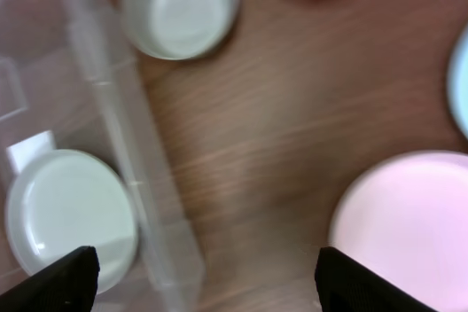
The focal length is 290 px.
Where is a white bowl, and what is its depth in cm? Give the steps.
Location: (175, 27)
Edges: (126, 30), (228, 30)
Apparent size = 228 − 126 = 102 px
True size ≈ 11.4 cm
Distance from the camera = focal length × true size ÷ apparent size = 290 × 11.4 ÷ 102 = 32.4 cm
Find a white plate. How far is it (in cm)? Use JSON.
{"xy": [69, 212], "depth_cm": 37.1}
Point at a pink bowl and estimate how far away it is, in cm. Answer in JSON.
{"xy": [410, 224], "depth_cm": 29.7}
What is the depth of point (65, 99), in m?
0.376
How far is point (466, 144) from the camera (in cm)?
28.2
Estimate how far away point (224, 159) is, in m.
0.337
